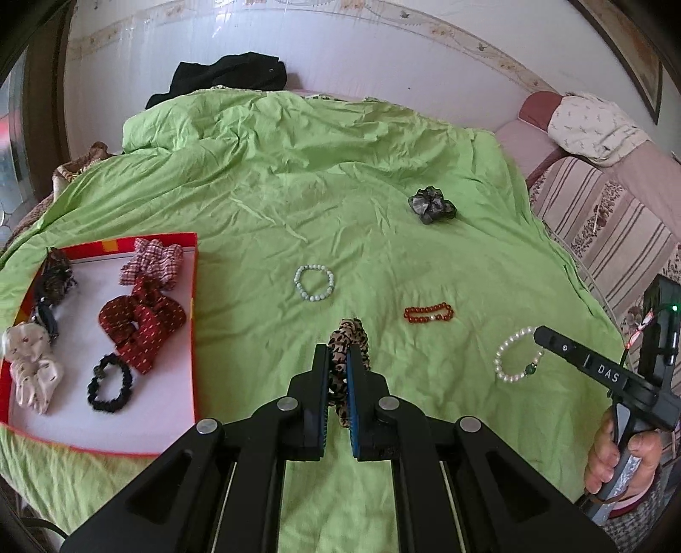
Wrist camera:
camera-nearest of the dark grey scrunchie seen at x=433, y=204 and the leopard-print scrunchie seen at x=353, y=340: the leopard-print scrunchie
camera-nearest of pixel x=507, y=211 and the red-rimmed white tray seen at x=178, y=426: the red-rimmed white tray seen at x=178, y=426
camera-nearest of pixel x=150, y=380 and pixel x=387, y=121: pixel x=150, y=380
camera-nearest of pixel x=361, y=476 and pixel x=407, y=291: pixel x=361, y=476
